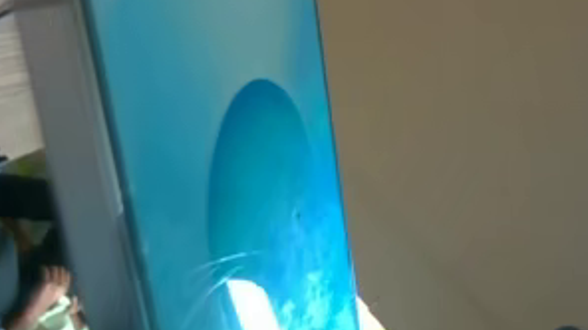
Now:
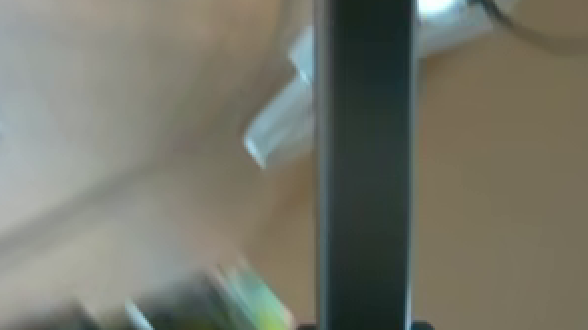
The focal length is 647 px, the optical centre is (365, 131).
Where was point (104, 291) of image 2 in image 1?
[21, 132]
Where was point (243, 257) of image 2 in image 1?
hidden
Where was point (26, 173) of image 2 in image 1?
out of view
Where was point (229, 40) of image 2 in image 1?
out of view
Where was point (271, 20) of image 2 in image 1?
out of view
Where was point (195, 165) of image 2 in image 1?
out of view
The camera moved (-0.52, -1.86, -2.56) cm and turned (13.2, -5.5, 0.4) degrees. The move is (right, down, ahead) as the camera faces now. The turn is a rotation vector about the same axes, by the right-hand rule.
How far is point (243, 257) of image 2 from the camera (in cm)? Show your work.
In image 1: hidden, so can't triangulate
Estimated depth ~ 98.6 cm
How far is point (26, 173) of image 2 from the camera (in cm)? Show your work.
In image 1: out of view, so can't triangulate
Estimated depth ~ 36.0 cm
